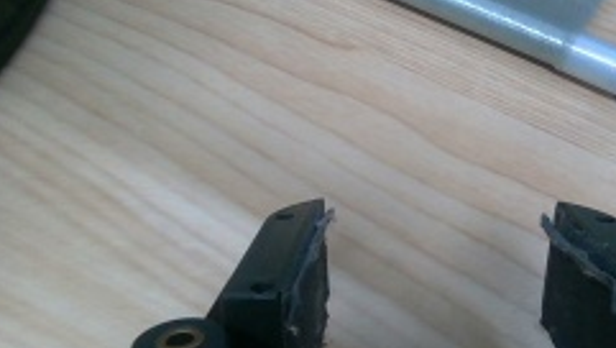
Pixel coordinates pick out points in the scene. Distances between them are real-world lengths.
* **the point at x=379, y=290 to the point at x=494, y=310 straight line:** 2.6 centimeters.
* **the point at x=144, y=78 range from camera:** 16.0 centimeters.
* **depth reading for the point at x=37, y=341:** 12.1 centimeters.
* **estimated 3D distance, the point at x=269, y=16 to the point at x=366, y=195:** 6.7 centimeters.
* **3D dist the point at x=530, y=321 to the point at x=37, y=341:** 10.5 centimeters.
